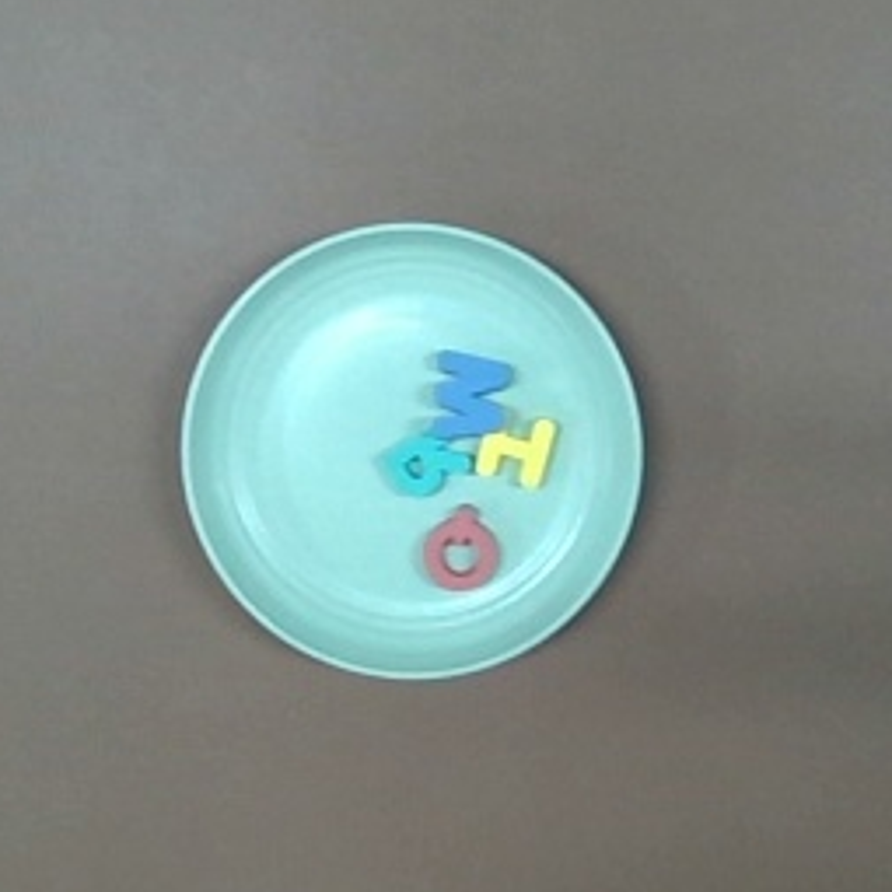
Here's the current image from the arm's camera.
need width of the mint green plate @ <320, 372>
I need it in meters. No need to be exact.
Around 0.20 m, I'd say.

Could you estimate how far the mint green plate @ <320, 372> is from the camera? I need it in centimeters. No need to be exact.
60 cm or so.

